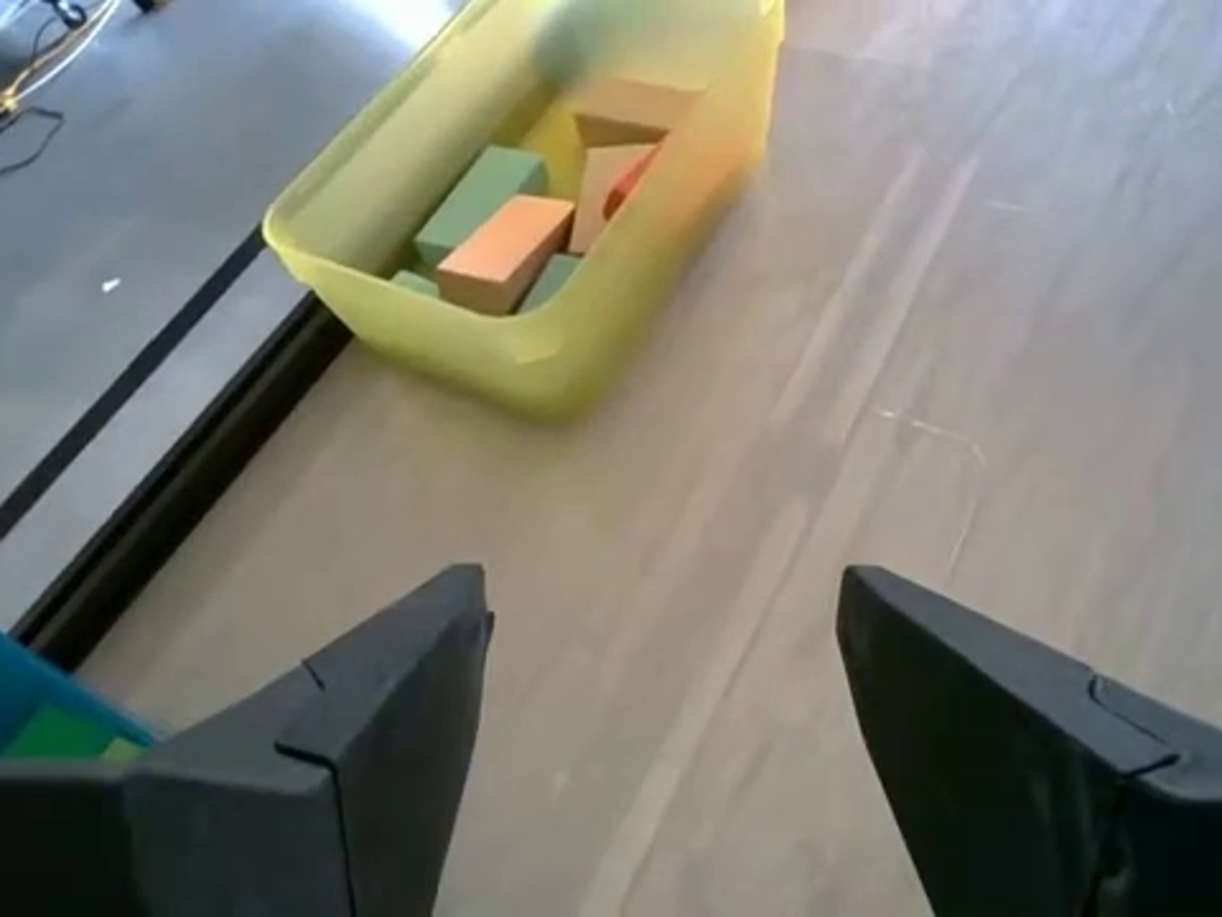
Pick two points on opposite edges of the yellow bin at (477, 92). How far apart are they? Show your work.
Actual span ≈ 13.5 cm
Edge pixels: (413, 64), (694, 252)
Apparent span = √((694 - 413)² + (252 - 64)²) = 338 px
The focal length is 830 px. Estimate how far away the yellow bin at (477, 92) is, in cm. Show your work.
Depth = focal length × actual span / apparent span = 830 × 13.5 / 338 = 33.2 cm
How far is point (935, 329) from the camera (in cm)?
28.5
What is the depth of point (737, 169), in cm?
32.7
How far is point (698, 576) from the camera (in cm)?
25.7
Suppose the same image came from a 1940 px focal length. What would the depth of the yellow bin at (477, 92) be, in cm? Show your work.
Depth = focal length × actual span / apparent span = 1940 × 13.5 / 338 = 77.5 cm
